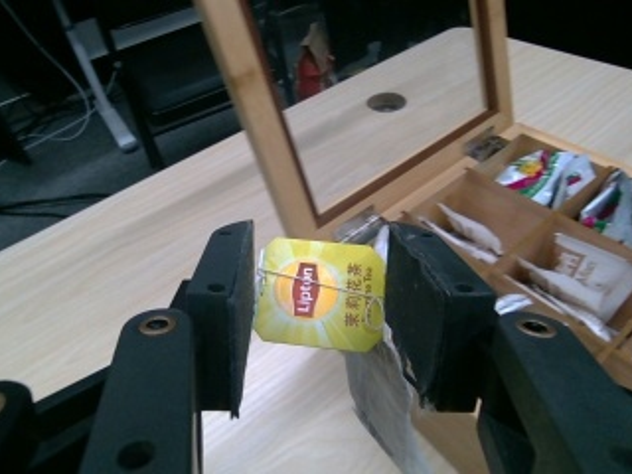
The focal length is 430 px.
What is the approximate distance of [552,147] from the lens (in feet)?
1.143

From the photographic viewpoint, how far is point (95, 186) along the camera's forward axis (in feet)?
5.108

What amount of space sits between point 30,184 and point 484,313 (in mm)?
1935

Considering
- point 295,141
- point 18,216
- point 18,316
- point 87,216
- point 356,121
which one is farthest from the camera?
point 18,216

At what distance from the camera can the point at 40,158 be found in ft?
5.687

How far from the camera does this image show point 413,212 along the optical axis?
314 mm

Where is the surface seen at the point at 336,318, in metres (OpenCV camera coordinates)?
(0.005, 0.020, 0.105)

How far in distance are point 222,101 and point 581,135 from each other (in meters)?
0.898

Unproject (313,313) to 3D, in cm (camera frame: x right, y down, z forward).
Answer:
(-0.1, 1.8, 10.4)

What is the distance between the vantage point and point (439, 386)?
79mm

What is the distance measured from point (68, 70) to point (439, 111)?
6.933ft

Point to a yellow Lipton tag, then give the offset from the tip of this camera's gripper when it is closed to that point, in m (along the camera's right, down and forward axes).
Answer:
(320, 293), offset (-0.001, 0.006, -0.007)

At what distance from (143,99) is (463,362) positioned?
1.189m

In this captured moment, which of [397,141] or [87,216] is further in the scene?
[87,216]

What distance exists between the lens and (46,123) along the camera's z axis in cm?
194.6

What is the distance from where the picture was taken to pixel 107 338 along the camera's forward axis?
1.121 ft

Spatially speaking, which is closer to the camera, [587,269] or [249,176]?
[587,269]

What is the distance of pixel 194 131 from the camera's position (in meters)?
1.685
